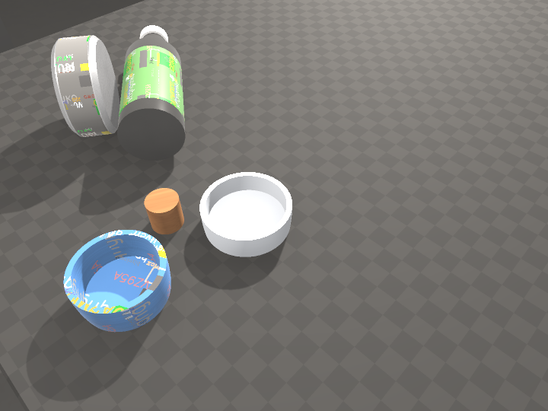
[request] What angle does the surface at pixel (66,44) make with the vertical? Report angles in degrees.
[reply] About 88°
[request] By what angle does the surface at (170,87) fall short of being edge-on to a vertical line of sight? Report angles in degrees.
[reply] About 46°
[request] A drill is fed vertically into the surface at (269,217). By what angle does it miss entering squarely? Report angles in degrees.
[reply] About 0°
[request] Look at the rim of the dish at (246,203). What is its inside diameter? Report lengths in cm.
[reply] About 6 cm
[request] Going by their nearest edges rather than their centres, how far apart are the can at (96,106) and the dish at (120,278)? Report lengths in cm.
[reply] About 12 cm
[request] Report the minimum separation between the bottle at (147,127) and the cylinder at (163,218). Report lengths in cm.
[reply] About 6 cm
